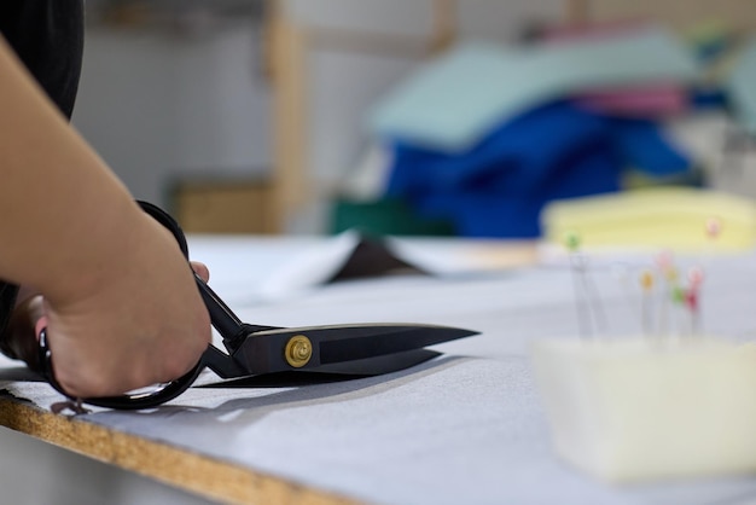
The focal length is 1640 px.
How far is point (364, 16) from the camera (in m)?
2.529
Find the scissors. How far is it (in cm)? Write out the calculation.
Location: (274, 343)
Endpoints: (39, 350), (474, 332)
Size in the image = √((474 - 39)² + (350 - 332)²) = 435 px
Physical size ≈ 23.2 cm
Distance from the camera = focal length · physical size / size in the image = 1640 · 23.2 / 435 = 87.5 cm
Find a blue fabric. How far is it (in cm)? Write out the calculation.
Location: (527, 169)
Endpoints: (389, 196), (667, 143)
Size in the image = √((667 - 389)² + (196 - 143)²) = 283 px
Physical size ≈ 37.0 cm
Distance from the camera = focal length · physical size / size in the image = 1640 · 37.0 / 283 = 214.4 cm
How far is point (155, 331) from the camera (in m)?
0.830
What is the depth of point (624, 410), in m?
0.751
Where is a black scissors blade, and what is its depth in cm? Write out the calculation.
Location: (333, 344)
Endpoints: (232, 357), (476, 332)
Size in the image = √((476 - 232)² + (357 - 332)²) = 245 px
Physical size ≈ 13.2 cm
Distance from the camera = focal length · physical size / size in the image = 1640 · 13.2 / 245 = 88.4 cm
